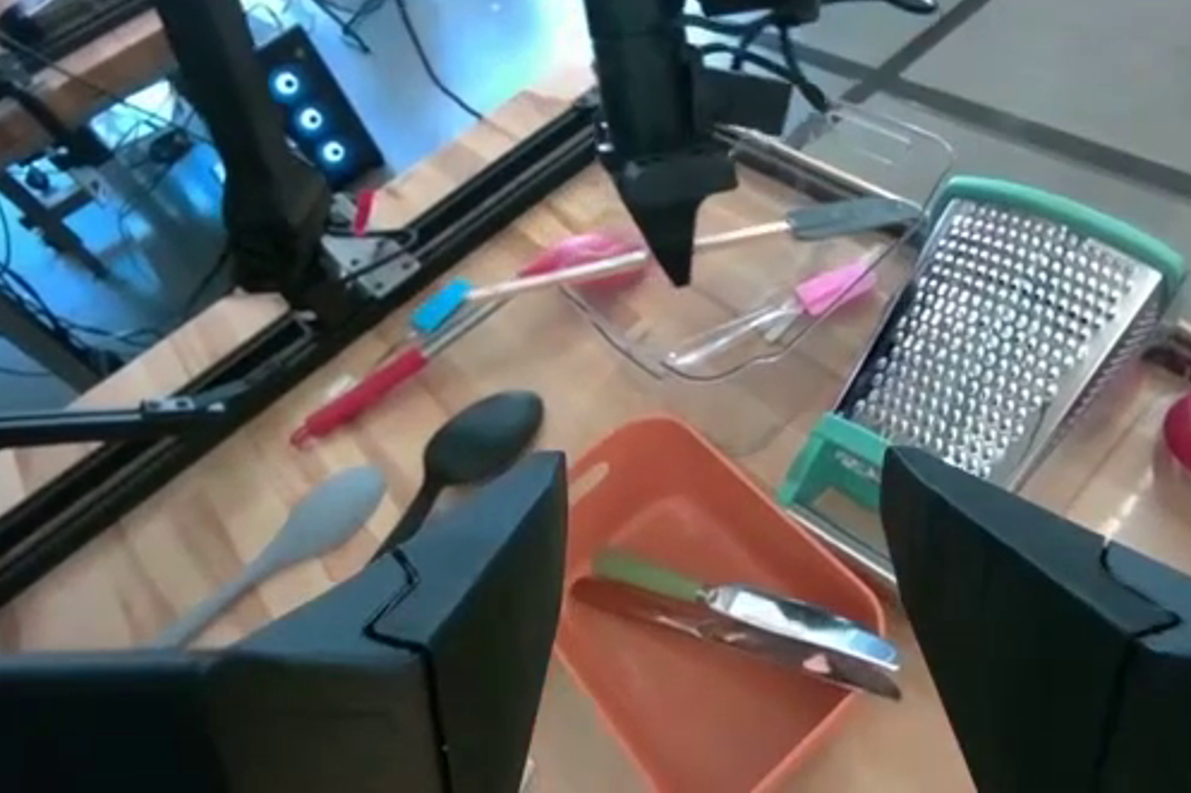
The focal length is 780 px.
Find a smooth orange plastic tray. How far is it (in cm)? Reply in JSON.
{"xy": [708, 518], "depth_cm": 50.3}
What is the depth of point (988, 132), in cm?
192.7
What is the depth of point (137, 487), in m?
0.647
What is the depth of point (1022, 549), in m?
0.075
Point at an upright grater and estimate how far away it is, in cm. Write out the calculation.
Location: (1005, 362)
Endpoints: (878, 330), (1066, 432)
Size in the image = sqrt((1066 - 878)**2 + (432 - 330)**2) = 214 px
Real size ~ 11.3 cm
Distance = focal length * real size / size in the image = 780 * 11.3 / 214 = 41.2 cm
